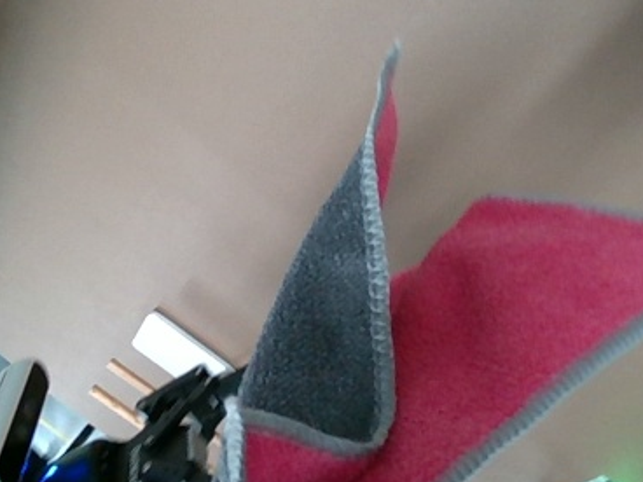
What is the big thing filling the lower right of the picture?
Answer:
A red and grey cloth
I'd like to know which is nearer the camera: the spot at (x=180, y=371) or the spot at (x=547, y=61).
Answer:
the spot at (x=547, y=61)
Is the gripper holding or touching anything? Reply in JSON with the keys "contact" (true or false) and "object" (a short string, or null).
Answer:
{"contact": true, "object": "cloth"}
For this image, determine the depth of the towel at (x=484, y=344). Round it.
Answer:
19 cm
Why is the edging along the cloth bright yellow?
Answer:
The edging isn't yellow; it's grey.
